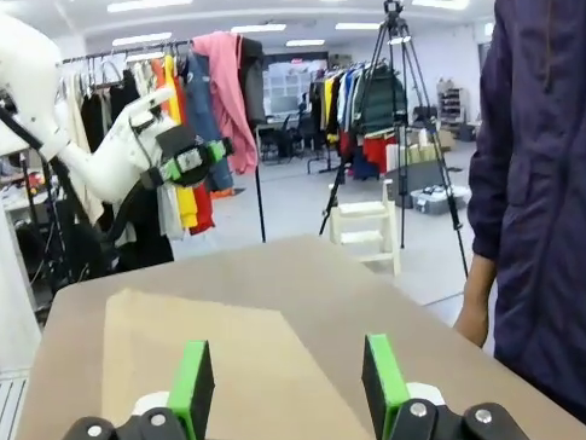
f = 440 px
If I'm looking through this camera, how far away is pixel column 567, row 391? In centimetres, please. 43.8 cm
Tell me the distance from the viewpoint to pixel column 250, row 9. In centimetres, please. 554.4 cm
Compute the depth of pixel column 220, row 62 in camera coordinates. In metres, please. 1.918 m
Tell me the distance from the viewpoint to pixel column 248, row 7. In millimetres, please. 5484 mm
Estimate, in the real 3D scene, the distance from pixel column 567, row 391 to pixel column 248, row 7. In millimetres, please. 6003 mm
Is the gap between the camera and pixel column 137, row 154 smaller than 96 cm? Yep
